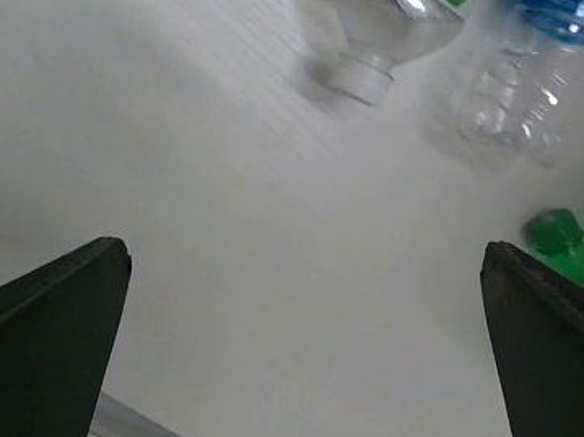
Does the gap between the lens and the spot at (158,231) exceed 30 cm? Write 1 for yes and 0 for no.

1

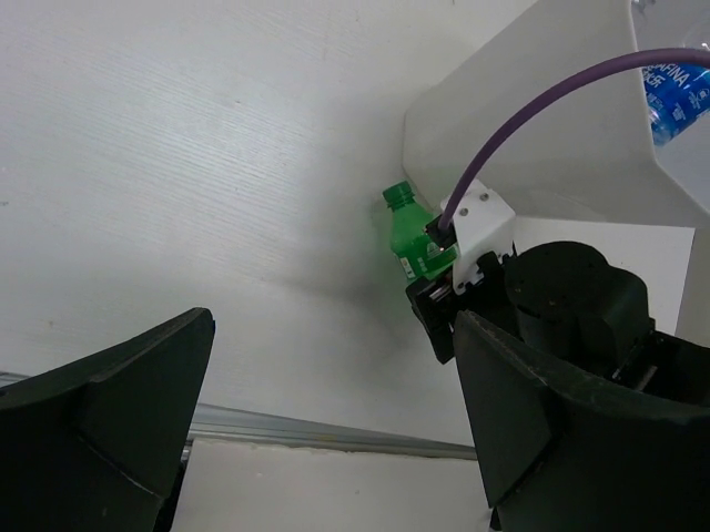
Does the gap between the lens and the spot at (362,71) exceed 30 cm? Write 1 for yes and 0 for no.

1

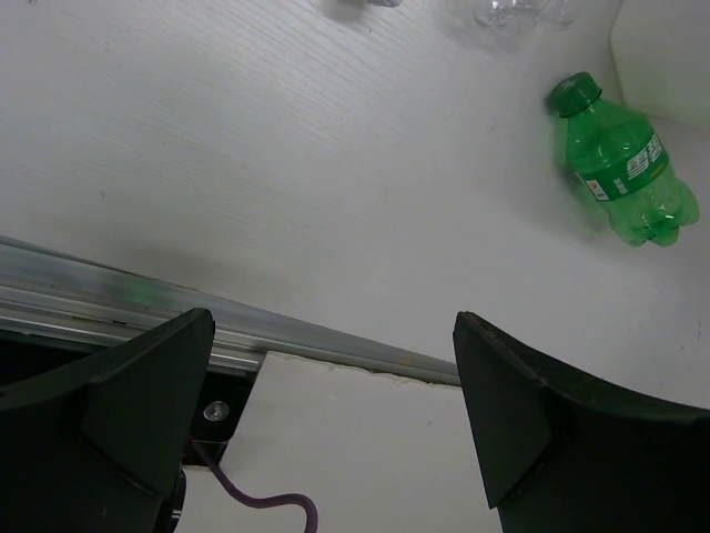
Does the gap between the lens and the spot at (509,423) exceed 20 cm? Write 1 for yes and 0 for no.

0

